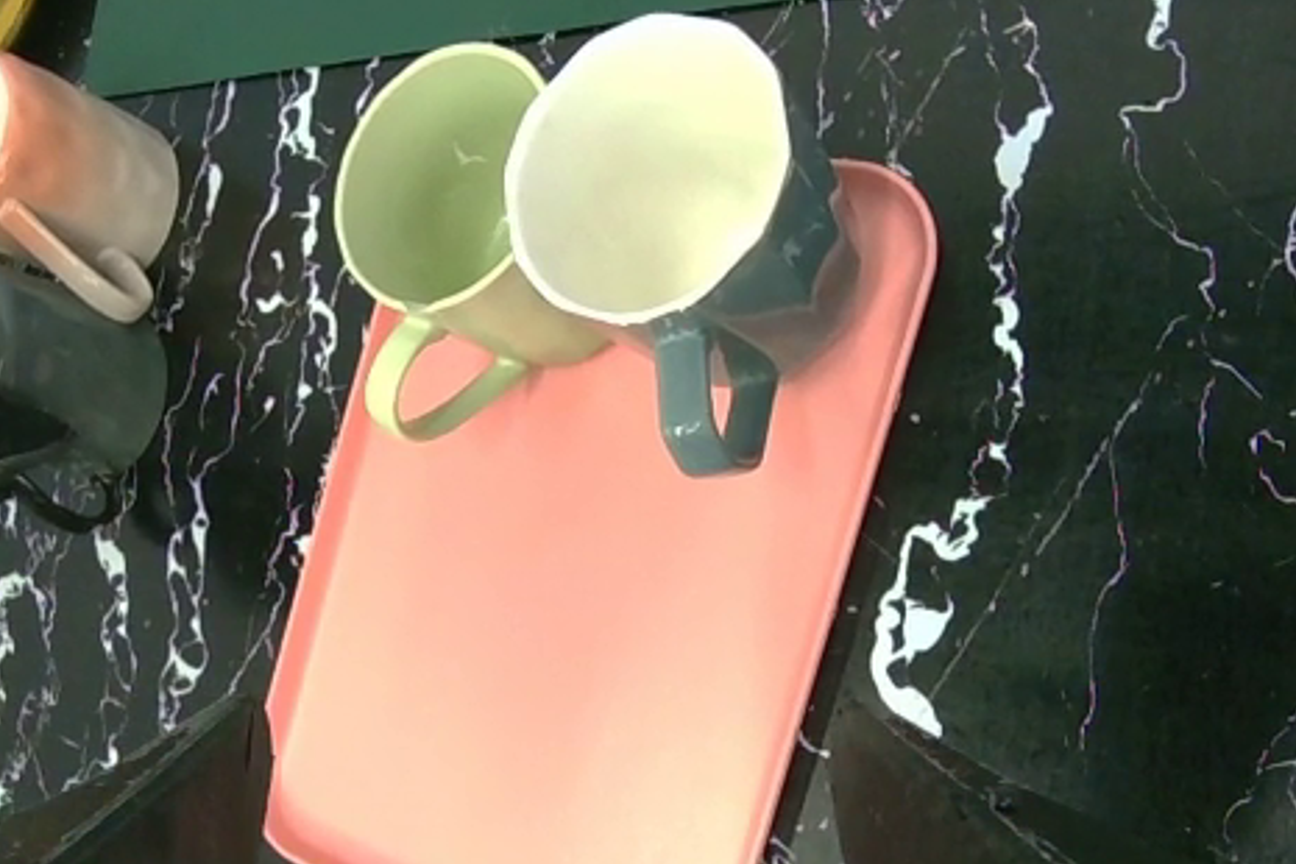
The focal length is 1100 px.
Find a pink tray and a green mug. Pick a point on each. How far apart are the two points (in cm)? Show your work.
Pink tray: pixel (553, 650), depth ~ 41.1 cm
Green mug: pixel (422, 176), depth ~ 38.2 cm
Difference in the image plane ~ 17.4 cm
Depth difference = 41.1 - 38.2 = 2.9 cm
Distance = sqrt(difference in the image plane**2 + depth difference**2) = sqrt(17.4**2 + 2.9**2) = 17.6 cm
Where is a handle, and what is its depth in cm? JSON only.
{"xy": [112, 288], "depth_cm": 51.2}
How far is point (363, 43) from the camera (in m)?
0.488
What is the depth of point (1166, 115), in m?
0.328
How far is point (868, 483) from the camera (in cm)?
35.3
